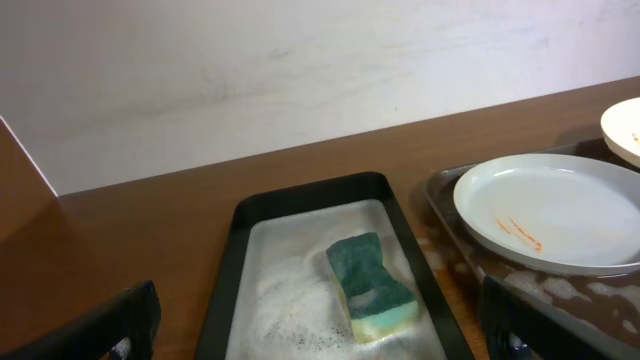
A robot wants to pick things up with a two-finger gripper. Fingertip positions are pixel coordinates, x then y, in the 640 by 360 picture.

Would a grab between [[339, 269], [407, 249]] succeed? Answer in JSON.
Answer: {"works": false, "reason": "finger_hits_object"}

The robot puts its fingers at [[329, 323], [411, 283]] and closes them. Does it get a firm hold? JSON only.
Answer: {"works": true}

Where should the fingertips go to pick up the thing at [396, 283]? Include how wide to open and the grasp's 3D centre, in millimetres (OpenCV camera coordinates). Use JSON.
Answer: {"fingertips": [[329, 302], [400, 278]], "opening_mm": 67, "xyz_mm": [39, 98, 289]}

